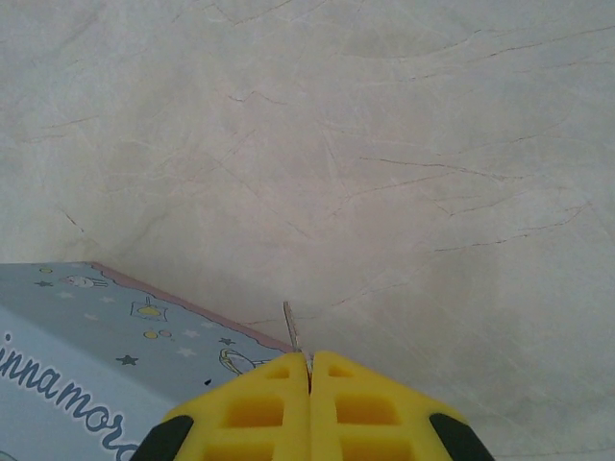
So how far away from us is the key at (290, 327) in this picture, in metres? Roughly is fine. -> Depth: 0.16 metres.
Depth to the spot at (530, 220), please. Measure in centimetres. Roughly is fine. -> It's 14 centimetres away.
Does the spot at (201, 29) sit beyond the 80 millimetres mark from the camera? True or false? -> True
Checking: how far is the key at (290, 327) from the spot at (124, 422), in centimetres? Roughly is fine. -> That's roughly 8 centimetres.
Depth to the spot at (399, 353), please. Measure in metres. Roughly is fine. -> Approximately 0.15 metres.
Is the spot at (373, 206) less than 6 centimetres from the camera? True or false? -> False
